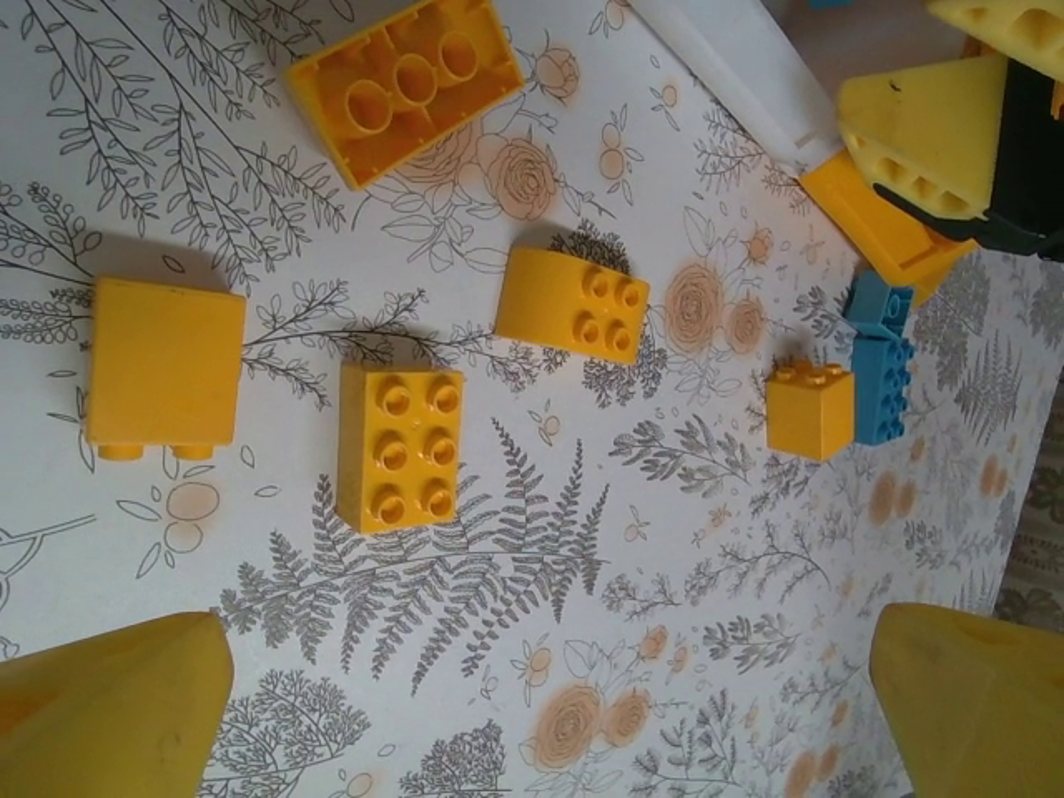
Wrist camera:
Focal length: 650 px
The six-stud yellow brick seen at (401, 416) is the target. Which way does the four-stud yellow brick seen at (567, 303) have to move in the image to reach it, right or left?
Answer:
left
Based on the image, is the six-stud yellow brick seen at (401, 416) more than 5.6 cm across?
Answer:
no
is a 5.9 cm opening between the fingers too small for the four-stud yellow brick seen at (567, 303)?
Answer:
no
